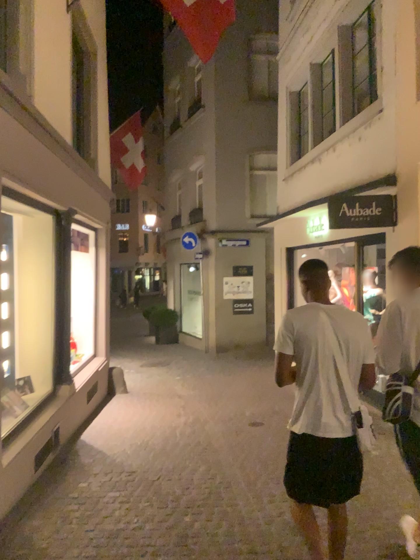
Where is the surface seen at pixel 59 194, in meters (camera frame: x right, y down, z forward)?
(-1.51, -0.79, 4.71)

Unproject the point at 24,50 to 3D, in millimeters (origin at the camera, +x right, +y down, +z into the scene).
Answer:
(-1533, -1852, 3883)

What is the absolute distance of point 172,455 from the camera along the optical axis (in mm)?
4609

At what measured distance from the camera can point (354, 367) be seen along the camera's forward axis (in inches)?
92.1

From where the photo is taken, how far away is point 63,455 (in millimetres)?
4496

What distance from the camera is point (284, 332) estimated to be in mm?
2359

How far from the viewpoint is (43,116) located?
172 inches

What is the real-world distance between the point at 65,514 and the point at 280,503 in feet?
5.27

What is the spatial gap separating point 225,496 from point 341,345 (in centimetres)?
206

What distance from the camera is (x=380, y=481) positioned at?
3857mm

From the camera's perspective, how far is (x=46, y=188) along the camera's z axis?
428 cm

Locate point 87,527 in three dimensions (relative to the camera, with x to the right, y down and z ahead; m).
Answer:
(-0.83, 1.72, 3.19)

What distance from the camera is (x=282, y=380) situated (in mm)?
2352

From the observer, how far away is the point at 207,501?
3.63 meters

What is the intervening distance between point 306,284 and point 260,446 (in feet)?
9.73

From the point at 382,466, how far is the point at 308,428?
2.30m
